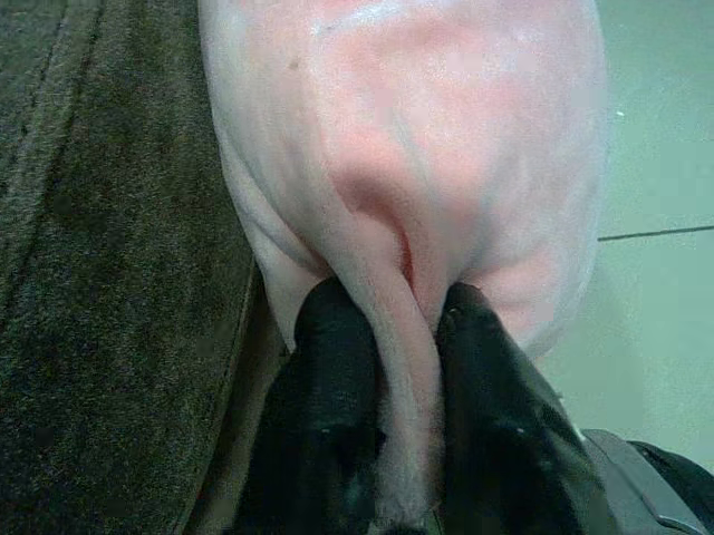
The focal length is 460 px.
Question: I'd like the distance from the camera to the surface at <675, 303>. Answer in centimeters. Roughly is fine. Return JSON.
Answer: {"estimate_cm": 41}

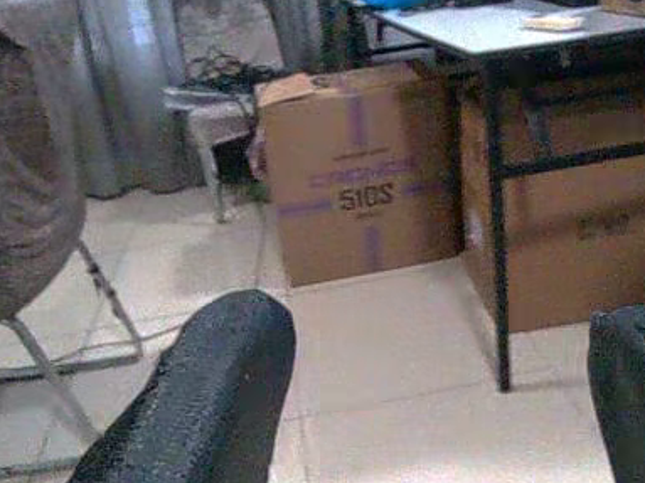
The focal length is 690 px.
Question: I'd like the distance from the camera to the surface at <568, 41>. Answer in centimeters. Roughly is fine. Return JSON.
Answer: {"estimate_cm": 109}

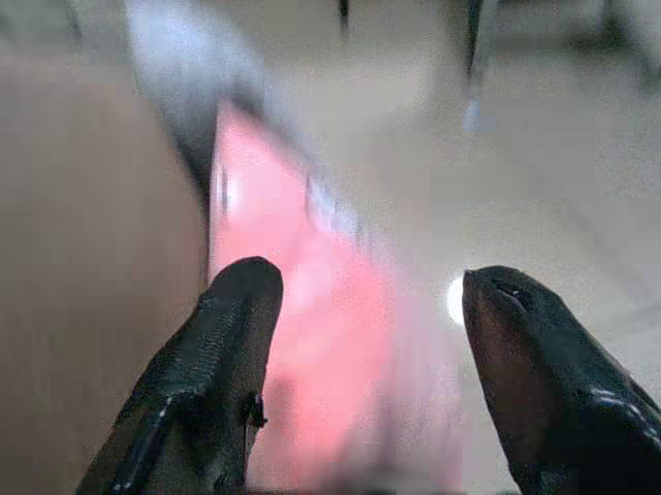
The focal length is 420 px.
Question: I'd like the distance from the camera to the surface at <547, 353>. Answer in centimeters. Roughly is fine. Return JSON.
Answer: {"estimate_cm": 7}

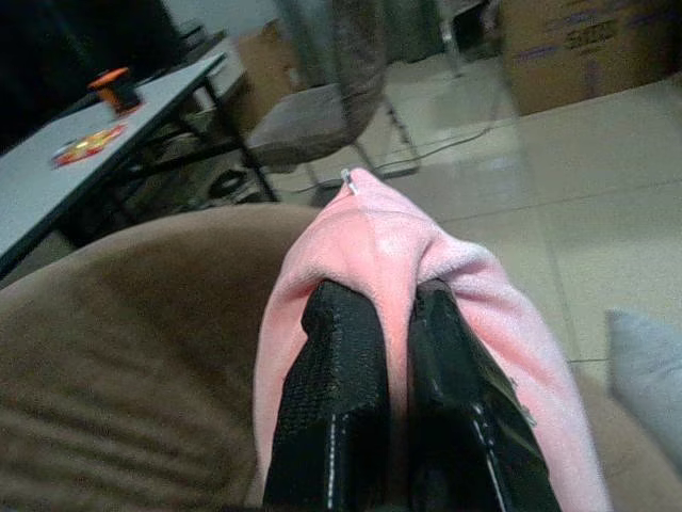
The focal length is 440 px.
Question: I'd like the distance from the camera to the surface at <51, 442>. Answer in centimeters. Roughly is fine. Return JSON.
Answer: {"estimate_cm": 46}

